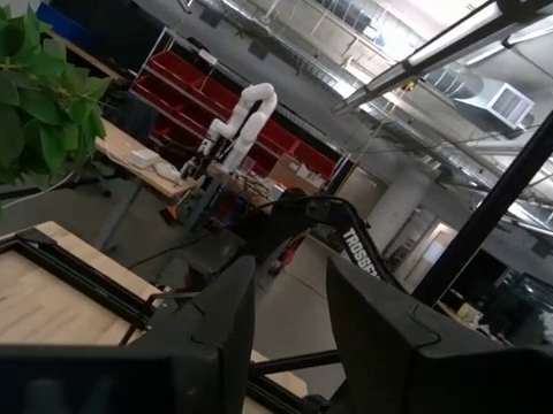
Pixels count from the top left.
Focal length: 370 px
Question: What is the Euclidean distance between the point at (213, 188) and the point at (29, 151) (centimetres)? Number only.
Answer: 233

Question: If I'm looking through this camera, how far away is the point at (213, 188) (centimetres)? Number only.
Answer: 259

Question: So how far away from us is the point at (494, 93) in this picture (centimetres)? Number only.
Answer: 348

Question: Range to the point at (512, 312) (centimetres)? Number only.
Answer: 469

